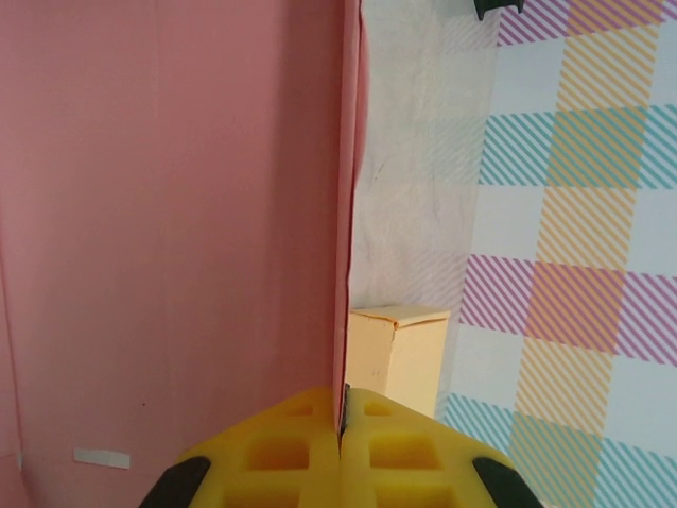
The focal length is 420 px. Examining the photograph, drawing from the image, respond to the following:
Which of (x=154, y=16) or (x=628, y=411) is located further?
(x=628, y=411)

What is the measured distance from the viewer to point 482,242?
1.693ft

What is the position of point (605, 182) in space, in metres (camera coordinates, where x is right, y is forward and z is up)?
(0.289, 0.452, 0.078)

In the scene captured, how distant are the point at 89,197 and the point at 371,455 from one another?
10.7 centimetres

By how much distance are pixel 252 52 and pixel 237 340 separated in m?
0.075

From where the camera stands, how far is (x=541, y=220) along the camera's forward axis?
0.483 metres

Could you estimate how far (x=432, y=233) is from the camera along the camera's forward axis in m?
0.413

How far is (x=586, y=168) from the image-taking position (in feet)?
1.519

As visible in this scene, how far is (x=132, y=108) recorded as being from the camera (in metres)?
0.114

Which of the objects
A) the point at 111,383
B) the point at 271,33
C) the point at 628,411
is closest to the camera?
the point at 271,33

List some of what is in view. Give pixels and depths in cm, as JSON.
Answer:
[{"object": "upright pink wall", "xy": [170, 212], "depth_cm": 11.6}]

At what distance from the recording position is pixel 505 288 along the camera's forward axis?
0.497 m

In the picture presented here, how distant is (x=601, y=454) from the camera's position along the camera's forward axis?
1.432 ft

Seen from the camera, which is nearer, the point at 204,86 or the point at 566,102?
the point at 204,86

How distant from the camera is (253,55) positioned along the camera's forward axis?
4.06 inches

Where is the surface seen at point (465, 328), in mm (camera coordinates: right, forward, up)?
(157, 518, -93)

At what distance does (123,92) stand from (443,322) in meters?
0.283

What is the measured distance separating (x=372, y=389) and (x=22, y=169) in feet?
0.717
